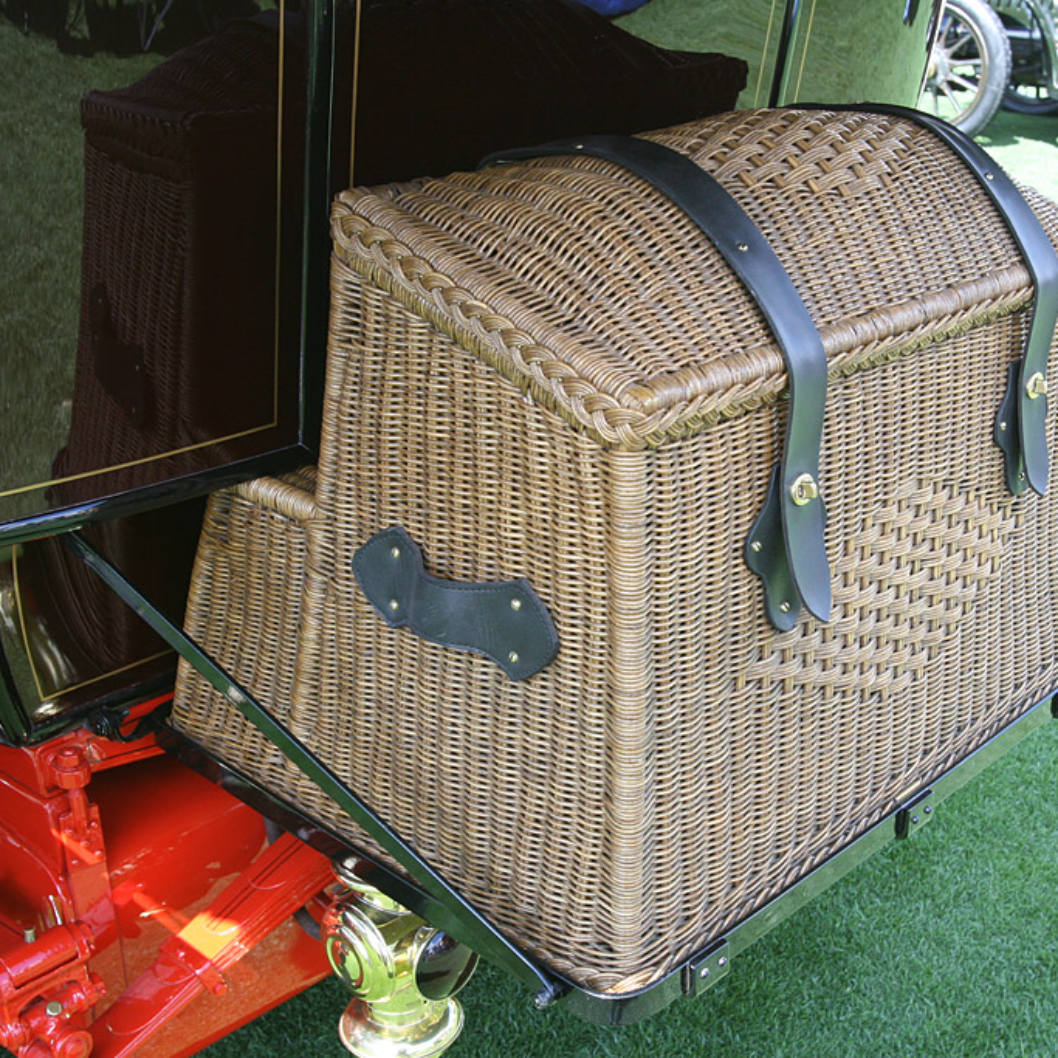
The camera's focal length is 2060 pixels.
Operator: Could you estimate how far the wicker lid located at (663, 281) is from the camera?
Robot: approx. 213.7 centimeters
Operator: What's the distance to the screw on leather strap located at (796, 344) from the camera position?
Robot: approx. 213.9 centimeters
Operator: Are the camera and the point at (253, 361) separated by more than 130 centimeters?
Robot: yes
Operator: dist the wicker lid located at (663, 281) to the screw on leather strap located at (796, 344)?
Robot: approx. 15.3 centimeters
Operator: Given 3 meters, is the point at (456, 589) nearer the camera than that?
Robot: yes
